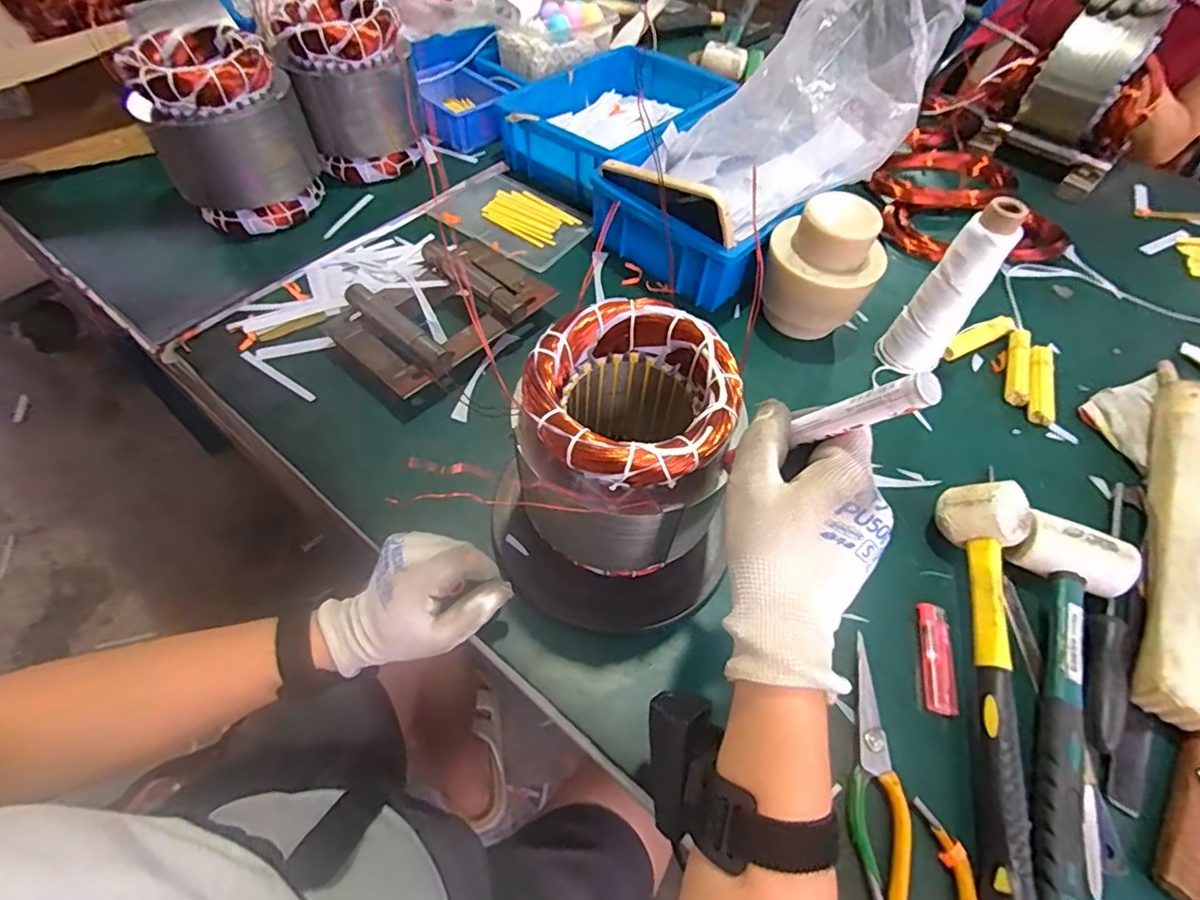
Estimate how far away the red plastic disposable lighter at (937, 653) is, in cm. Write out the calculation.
Edge pixels: (931, 603), (940, 716)
Physical size ≈ 8.3 cm
Apparent size = √((940 − 931)² + (716 − 603)²) = 113 px
Focal length ≈ 560 px
Distance = focal length × physical size ÷ apparent size = 560 × 8.3 ÷ 113 = 41.1 cm
